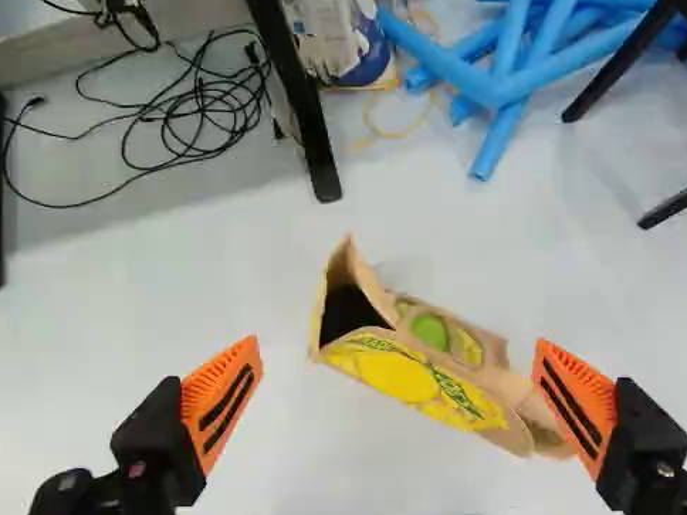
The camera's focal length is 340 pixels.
does pixel column 435, row 47 sit further than 50 inches away from the lens
Answer:
Nope
Looking at this photo, what's the depth of pixel column 388, row 463?
Answer:
29.1 inches
Which one's further back, pixel column 68, row 117 or pixel column 521, row 392?
Answer:
Pixel column 68, row 117
